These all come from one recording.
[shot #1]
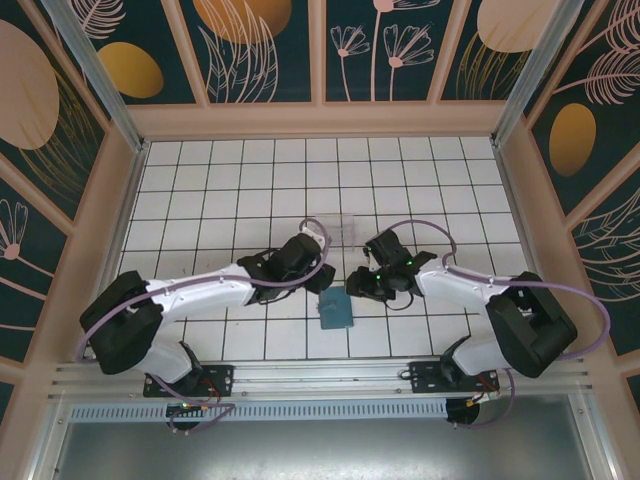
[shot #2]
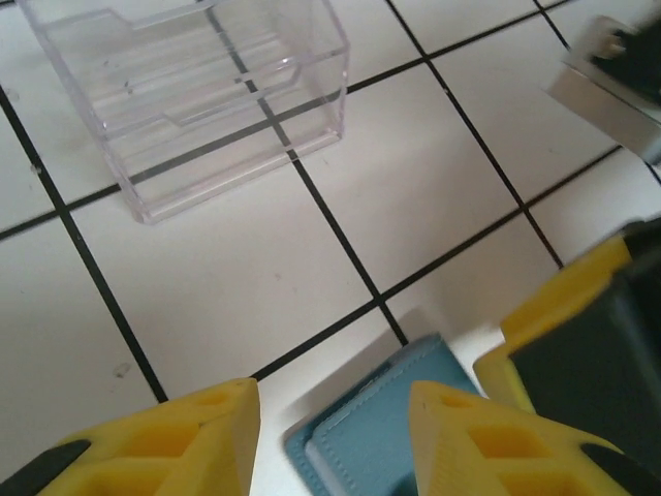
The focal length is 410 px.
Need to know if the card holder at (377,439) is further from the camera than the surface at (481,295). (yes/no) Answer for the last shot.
no
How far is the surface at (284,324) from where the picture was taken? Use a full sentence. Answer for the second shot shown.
The distance between the lens and the surface at (284,324) is 178mm.
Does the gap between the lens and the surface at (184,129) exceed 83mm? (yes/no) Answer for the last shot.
yes
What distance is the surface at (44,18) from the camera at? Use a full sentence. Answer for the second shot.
From the lens, the surface at (44,18) is about 185mm away.
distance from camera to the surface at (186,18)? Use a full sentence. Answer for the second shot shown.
The estimated depth of the surface at (186,18) from the camera is 201mm.
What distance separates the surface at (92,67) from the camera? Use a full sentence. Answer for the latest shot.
The camera sees the surface at (92,67) at a depth of 184mm.
